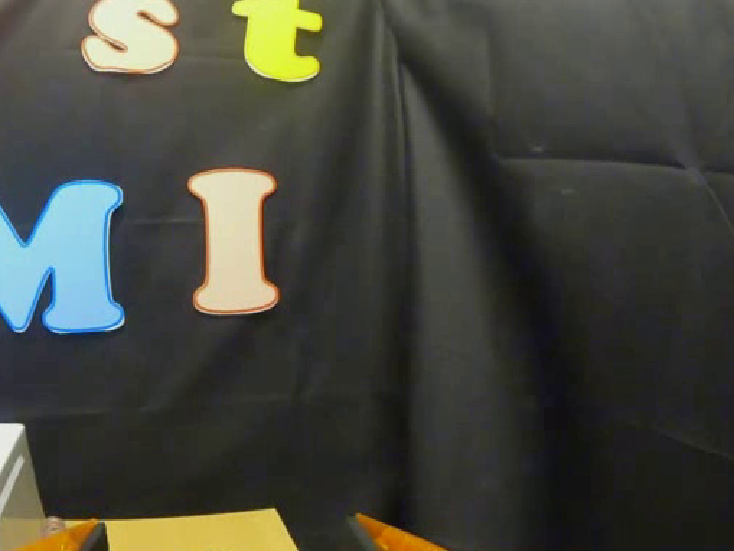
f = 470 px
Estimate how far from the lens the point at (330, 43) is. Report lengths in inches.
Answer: Depth: 36.1 in.
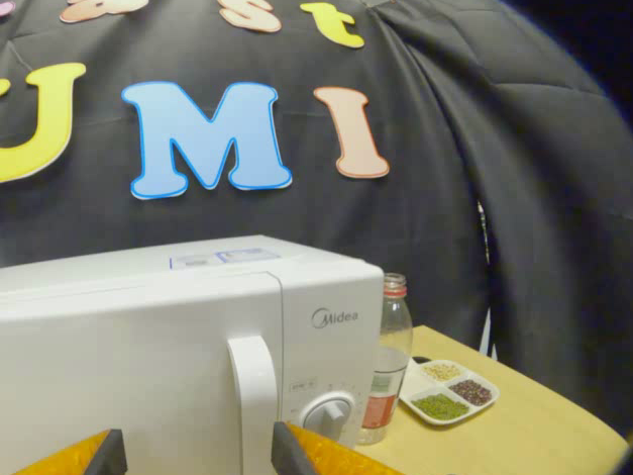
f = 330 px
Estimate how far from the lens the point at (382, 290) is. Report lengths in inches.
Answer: Depth: 8.7 in.
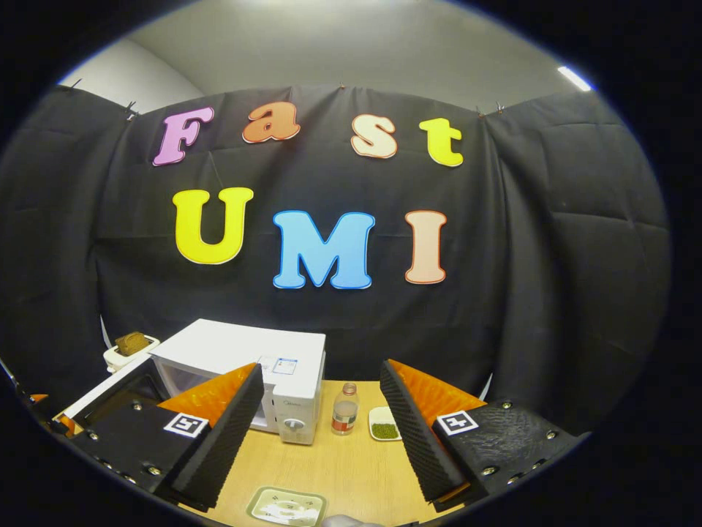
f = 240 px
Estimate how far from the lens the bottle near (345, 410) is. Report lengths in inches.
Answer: Depth: 16.8 in.
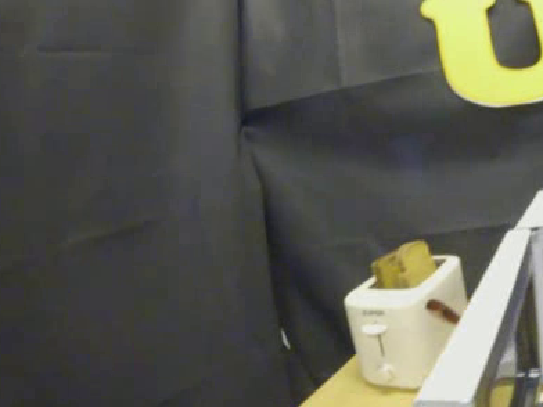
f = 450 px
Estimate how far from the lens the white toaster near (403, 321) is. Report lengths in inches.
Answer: Depth: 22.9 in.
